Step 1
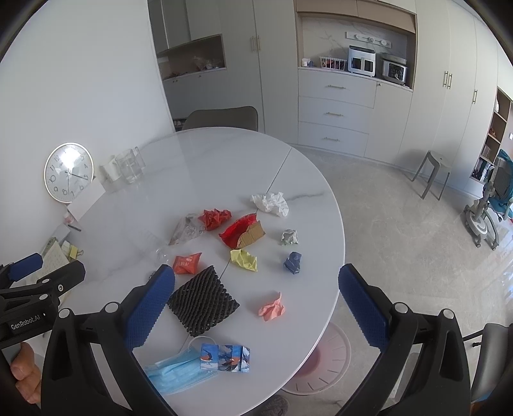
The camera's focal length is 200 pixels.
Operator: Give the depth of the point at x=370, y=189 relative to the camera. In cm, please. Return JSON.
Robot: {"result_cm": 163.6}
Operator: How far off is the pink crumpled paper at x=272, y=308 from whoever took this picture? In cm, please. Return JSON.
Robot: {"result_cm": 32.7}
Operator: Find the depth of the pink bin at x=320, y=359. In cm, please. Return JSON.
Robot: {"result_cm": 56.4}
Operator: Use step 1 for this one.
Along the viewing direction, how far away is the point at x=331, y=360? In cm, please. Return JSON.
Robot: {"result_cm": 49.4}
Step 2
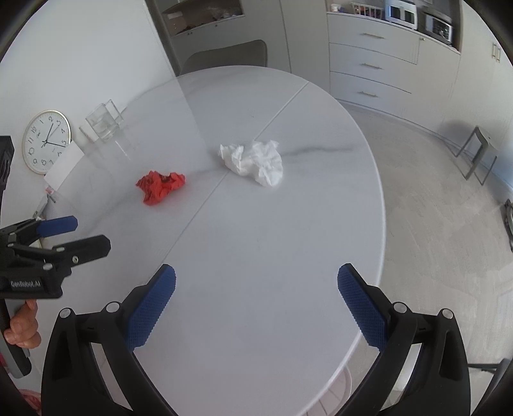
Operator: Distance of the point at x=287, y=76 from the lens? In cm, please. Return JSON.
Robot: {"result_cm": 47.2}
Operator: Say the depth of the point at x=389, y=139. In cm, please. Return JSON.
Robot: {"result_cm": 126.9}
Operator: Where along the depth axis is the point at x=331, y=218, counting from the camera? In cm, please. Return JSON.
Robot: {"result_cm": 22.2}
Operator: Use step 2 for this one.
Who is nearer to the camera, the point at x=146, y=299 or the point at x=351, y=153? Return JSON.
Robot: {"result": "point at x=146, y=299"}
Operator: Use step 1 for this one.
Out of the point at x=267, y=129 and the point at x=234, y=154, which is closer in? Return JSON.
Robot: {"result": "point at x=234, y=154"}
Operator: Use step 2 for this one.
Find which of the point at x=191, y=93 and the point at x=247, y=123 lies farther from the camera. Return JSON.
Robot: {"result": "point at x=191, y=93"}
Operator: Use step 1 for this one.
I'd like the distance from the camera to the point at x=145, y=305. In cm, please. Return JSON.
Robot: {"result_cm": 7.7}
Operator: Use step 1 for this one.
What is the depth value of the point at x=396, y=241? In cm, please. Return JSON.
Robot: {"result_cm": 122.6}
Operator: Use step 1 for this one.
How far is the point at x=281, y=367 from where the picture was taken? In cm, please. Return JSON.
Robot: {"result_cm": 26.4}
